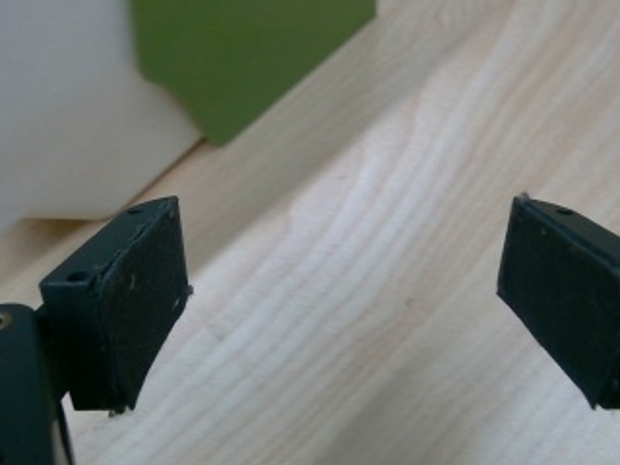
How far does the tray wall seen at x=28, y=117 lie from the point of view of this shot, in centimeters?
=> 15.6 cm
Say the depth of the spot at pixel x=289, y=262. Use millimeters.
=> 195 mm
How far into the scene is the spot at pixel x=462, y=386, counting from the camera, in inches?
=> 6.3 in
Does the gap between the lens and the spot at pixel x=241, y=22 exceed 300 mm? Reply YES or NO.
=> NO
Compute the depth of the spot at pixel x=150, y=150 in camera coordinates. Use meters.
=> 0.209 m
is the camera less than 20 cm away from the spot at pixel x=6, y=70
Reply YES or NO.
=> YES
